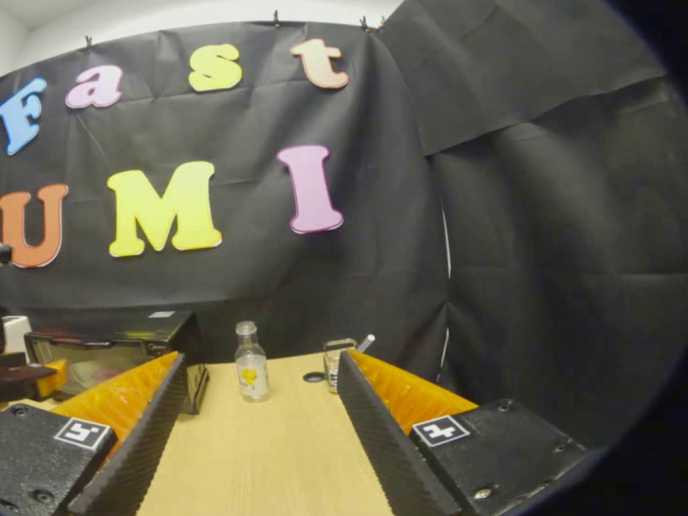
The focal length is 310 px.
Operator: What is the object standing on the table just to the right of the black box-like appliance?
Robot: A clear bottle
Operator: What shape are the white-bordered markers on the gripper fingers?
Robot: Square
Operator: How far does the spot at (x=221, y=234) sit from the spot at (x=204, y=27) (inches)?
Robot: 37.3 in
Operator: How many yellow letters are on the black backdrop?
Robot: Two
